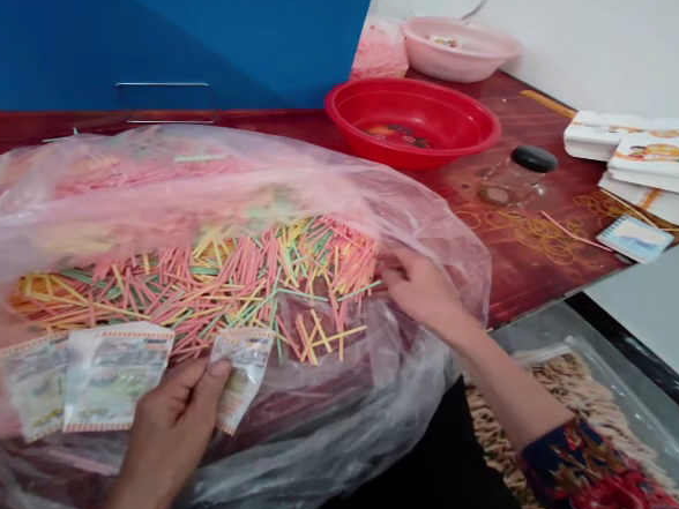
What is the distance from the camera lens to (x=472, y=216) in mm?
579

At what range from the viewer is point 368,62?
0.68 metres

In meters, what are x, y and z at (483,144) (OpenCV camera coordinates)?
(0.242, -0.245, 0.571)

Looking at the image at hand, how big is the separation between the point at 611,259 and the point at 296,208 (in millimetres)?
504

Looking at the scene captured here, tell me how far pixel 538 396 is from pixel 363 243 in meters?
0.26

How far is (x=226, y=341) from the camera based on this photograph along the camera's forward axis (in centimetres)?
32.3

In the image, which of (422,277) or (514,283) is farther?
(514,283)

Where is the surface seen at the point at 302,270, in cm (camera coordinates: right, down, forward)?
(-4.5, 2.3, 45.9)

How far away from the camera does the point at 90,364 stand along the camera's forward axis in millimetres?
357

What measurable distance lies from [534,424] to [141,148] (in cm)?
56.4

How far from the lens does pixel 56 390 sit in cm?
35.1

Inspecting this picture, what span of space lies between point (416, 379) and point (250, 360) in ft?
0.54

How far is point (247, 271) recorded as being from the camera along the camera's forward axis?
0.44 meters

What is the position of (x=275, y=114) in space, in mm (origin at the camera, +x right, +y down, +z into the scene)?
(-125, -368, 658)

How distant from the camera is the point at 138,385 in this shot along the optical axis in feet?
1.18

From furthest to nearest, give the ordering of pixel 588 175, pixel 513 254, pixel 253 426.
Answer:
pixel 588 175, pixel 513 254, pixel 253 426

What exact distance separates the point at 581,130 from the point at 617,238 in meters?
0.33

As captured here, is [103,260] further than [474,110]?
No

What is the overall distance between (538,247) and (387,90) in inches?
18.27

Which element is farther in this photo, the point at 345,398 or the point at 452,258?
the point at 452,258

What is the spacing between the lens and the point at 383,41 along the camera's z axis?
68.5cm

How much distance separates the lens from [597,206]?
0.64 m

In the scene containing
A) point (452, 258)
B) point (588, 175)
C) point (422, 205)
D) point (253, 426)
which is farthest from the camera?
point (588, 175)
